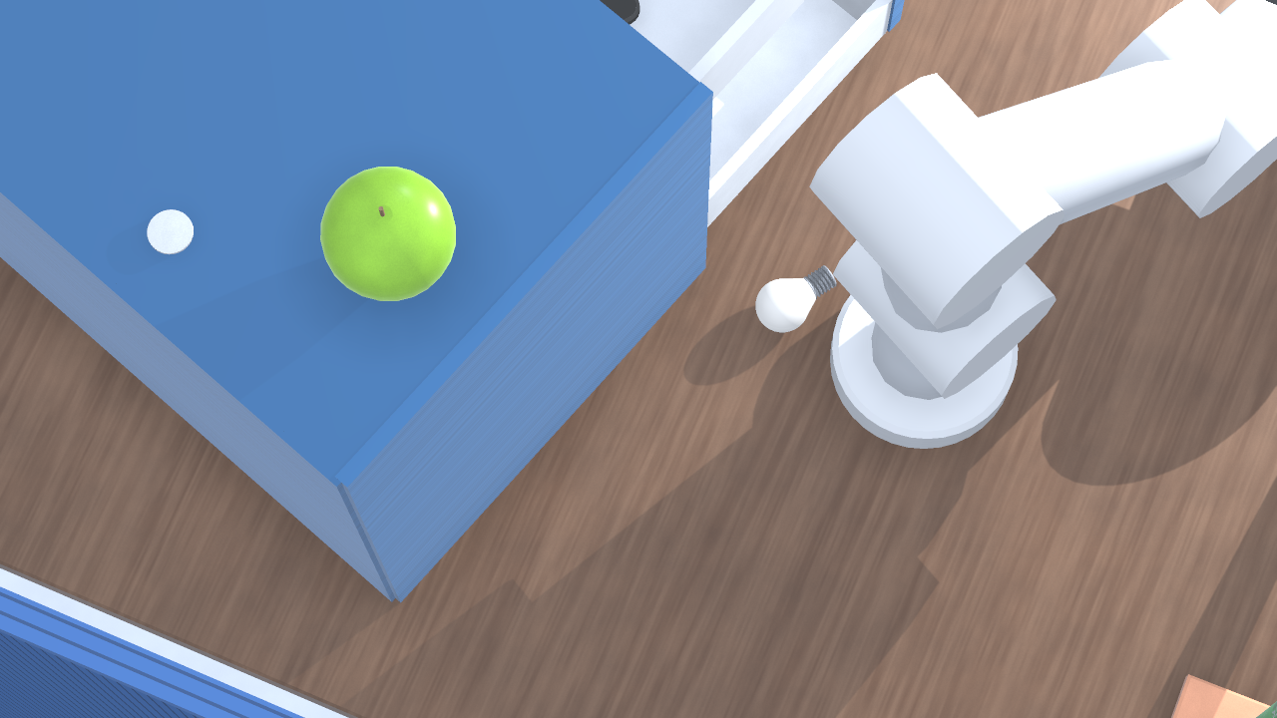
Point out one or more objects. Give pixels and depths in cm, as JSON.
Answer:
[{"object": "coin", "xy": [170, 231], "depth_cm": 164.2}]

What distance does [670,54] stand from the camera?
69.03 inches

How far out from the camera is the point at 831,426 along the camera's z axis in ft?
6.416

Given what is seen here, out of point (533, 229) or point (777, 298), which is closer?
point (533, 229)

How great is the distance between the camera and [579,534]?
1938 mm

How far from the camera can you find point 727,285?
6.502 ft

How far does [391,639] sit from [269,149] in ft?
1.316

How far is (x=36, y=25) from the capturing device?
1678mm

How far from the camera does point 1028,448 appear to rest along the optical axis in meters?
1.950

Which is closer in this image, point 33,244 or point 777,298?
point 33,244

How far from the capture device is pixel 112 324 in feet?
5.895

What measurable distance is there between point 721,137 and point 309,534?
1.256 feet

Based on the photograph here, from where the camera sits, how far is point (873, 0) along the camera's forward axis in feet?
6.455

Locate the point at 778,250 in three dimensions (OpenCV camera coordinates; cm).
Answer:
(9.4, -7.3, 198.8)

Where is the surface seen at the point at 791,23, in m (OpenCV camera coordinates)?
(0.104, -0.229, 2.018)

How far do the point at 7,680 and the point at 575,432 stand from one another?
1.345ft

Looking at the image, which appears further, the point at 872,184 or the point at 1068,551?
the point at 1068,551

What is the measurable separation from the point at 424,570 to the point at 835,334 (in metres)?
0.309
